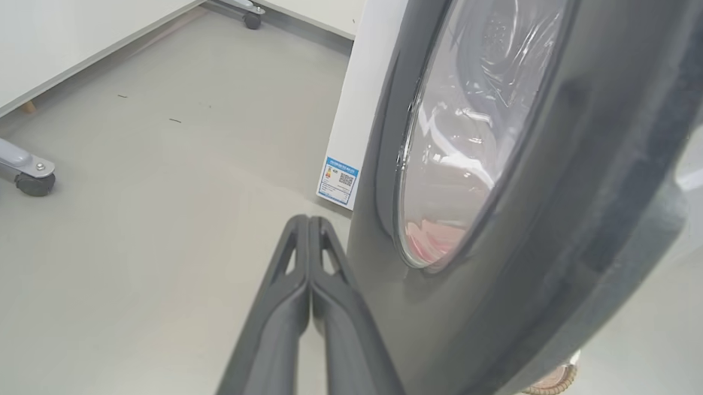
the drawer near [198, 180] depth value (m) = Not found.
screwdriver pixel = Screwdriver not found.
